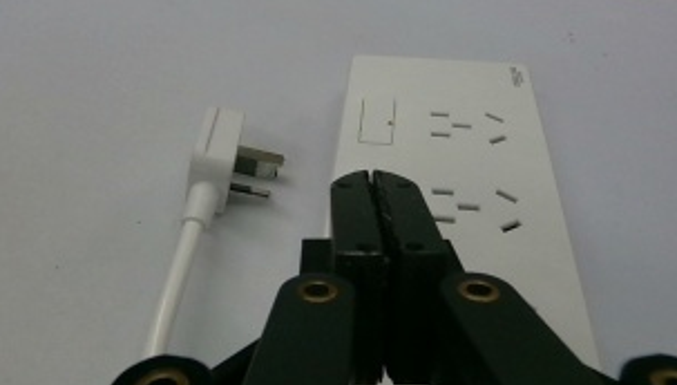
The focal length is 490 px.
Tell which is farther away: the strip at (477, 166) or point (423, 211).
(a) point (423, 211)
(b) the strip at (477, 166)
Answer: b
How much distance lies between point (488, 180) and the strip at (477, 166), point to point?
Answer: 0.7 centimeters.
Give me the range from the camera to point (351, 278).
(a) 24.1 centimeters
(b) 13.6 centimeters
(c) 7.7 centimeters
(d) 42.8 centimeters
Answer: c
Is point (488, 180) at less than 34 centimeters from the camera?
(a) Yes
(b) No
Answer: a
